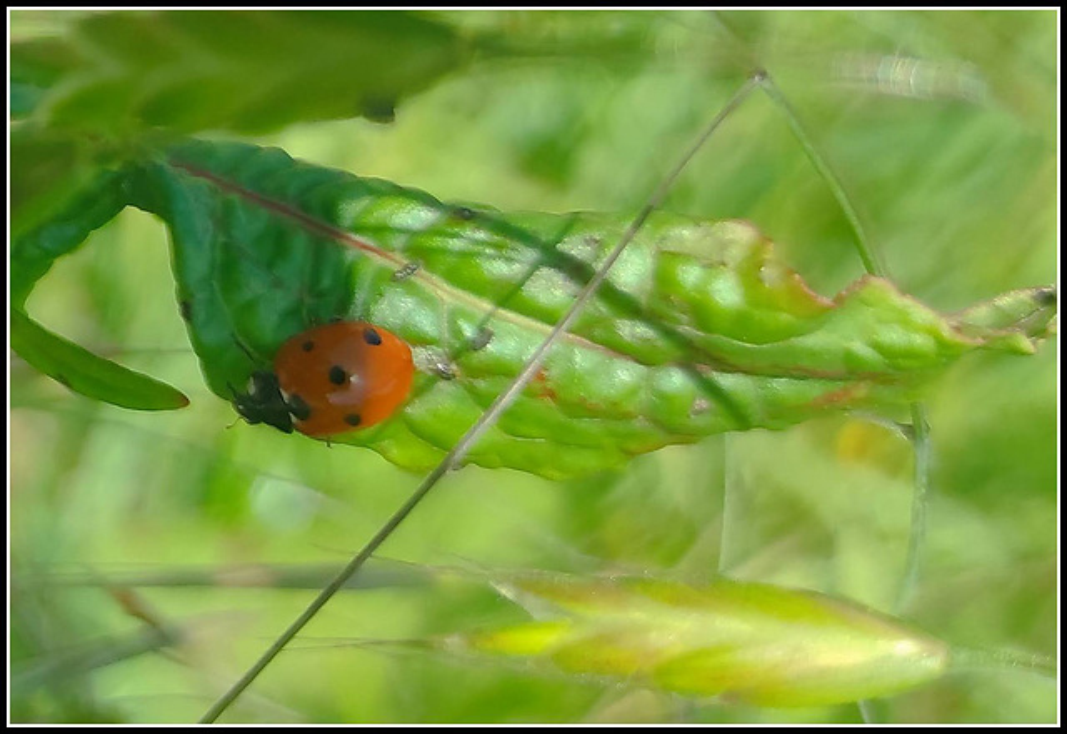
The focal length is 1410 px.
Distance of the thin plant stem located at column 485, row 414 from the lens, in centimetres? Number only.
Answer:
5.8
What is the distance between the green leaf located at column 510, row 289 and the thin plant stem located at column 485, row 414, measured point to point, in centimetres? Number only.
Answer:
0.5
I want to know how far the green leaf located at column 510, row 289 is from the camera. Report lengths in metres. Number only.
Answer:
0.058
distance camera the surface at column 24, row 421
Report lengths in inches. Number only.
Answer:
3.0
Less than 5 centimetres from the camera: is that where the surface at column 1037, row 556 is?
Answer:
no
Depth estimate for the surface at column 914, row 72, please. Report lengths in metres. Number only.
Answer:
0.071
